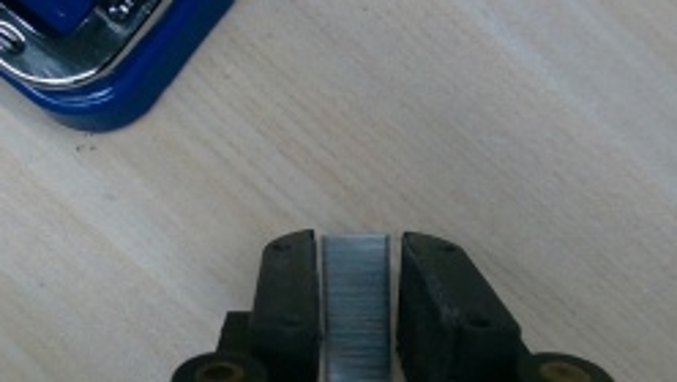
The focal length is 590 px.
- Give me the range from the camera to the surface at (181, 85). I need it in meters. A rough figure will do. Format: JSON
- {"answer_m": 0.12}
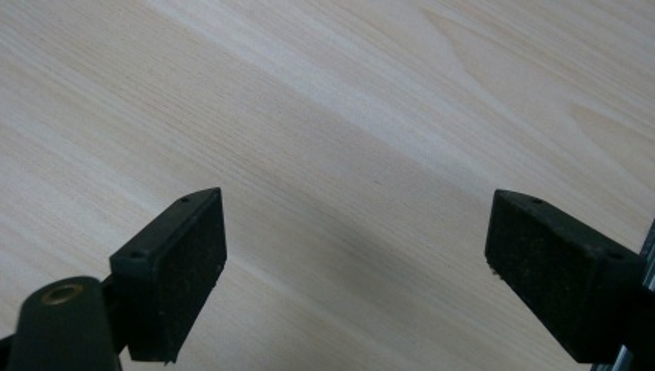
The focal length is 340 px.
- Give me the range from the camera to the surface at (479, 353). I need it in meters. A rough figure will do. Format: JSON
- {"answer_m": 0.15}
